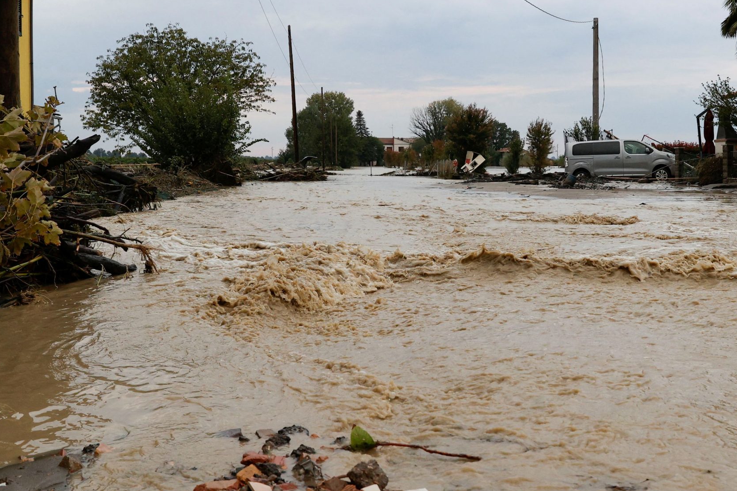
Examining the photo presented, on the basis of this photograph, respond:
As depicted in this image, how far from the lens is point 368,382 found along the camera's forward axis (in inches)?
142

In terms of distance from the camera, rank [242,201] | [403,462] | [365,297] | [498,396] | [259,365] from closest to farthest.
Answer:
[403,462], [498,396], [259,365], [365,297], [242,201]

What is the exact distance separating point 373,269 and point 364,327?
199 cm

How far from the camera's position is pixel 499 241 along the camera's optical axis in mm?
8660

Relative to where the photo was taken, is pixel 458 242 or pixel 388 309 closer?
pixel 388 309

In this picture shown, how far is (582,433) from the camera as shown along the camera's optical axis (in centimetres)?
285

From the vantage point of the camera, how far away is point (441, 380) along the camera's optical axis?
12.0 ft

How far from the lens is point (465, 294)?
19.0 feet

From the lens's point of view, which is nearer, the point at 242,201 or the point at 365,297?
the point at 365,297

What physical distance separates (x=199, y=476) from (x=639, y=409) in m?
1.86

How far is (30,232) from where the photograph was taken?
364cm

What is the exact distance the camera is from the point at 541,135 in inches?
1311

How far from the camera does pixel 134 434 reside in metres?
2.92

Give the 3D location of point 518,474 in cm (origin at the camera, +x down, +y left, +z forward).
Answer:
(79, -52, 248)

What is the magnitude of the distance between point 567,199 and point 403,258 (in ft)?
36.9

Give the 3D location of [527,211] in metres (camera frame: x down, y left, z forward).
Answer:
(-0.66, -3.07, 13.63)

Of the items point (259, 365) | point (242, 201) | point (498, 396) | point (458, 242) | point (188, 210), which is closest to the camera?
point (498, 396)

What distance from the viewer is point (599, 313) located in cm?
501

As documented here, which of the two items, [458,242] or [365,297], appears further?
[458,242]

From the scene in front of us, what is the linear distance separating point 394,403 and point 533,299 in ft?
8.22

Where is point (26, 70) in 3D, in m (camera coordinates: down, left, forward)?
(-4.67, 9.09, 18.88)

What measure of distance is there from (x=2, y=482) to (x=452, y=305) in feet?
11.5

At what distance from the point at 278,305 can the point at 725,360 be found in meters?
2.97
